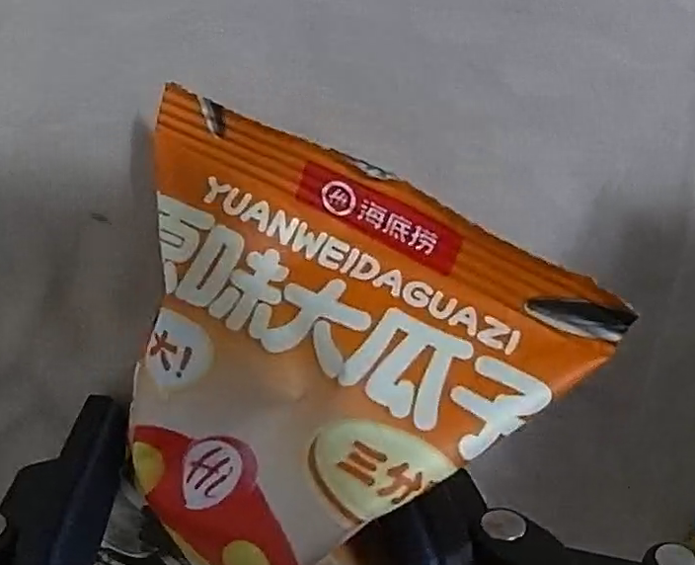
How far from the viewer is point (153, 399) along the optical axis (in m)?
0.084

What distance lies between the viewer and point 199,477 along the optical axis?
0.265ft

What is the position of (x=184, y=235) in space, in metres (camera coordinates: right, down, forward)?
(-0.022, -0.006, 0.080)

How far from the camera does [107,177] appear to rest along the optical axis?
0.332 feet

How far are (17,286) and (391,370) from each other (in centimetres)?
7.4

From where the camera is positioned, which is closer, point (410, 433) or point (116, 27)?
point (410, 433)

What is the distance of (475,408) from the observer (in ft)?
0.239

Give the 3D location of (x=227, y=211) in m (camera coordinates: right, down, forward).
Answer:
(-0.016, -0.009, 0.079)

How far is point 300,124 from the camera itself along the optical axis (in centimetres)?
10.3

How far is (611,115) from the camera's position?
112 mm

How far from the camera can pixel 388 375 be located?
7.3 centimetres

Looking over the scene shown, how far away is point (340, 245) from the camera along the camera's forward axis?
7.6 centimetres

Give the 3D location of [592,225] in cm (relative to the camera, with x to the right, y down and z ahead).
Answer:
(5.0, -1.1, 11.5)

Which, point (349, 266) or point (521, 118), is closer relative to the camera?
point (349, 266)

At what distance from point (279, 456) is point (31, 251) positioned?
0.204 feet

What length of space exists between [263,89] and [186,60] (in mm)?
15

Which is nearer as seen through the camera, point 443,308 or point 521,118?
point 443,308

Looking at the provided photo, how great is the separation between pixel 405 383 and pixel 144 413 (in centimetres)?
3.9

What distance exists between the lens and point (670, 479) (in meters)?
0.127

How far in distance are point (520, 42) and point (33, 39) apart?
9.2 centimetres
